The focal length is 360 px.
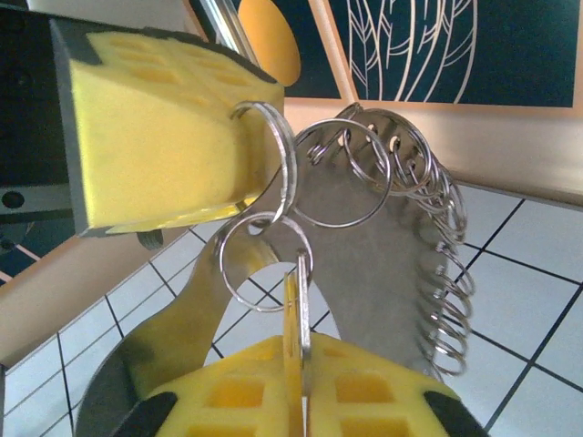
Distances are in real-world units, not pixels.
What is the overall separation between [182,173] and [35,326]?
31.16 inches

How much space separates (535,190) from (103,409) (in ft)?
1.74

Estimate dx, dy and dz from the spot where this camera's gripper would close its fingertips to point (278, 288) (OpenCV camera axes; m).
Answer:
(-0.020, 0.059, 0.418)

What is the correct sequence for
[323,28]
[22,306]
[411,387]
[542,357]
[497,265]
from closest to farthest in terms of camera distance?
[411,387] < [542,357] < [497,265] < [323,28] < [22,306]

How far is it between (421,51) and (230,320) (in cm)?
43.8

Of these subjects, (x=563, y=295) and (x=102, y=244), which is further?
(x=102, y=244)

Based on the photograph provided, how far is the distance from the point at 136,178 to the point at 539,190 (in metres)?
0.53

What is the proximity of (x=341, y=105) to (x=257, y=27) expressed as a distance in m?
0.23

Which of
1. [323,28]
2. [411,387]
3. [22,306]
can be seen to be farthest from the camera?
[22,306]

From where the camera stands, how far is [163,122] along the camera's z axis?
6.8 centimetres

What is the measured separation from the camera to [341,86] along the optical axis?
61.7 cm

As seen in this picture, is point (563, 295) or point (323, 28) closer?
point (563, 295)

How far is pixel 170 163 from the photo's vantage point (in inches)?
2.74

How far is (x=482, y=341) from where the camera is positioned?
13.57 inches

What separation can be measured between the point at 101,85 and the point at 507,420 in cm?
36.1

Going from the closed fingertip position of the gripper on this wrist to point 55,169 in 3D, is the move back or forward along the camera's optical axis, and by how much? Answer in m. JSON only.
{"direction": "forward", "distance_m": 0.027}

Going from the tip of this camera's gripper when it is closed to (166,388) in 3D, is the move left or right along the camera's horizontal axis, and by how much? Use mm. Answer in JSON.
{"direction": "left", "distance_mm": 25}

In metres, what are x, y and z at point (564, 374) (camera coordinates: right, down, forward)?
(0.229, 0.128, 0.299)

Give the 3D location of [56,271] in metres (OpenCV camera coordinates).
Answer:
(-0.443, 0.093, 0.671)

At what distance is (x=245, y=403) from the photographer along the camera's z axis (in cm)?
7.1

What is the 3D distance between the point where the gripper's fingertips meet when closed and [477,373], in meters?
0.30

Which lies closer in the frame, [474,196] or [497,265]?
[497,265]

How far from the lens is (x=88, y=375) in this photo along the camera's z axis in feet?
1.75

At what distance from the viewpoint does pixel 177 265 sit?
660mm

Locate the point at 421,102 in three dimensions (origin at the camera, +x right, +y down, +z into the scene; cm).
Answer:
(18.6, -17.1, 51.2)

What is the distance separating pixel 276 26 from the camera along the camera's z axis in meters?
0.64

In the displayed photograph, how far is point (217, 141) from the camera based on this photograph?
2.65 inches
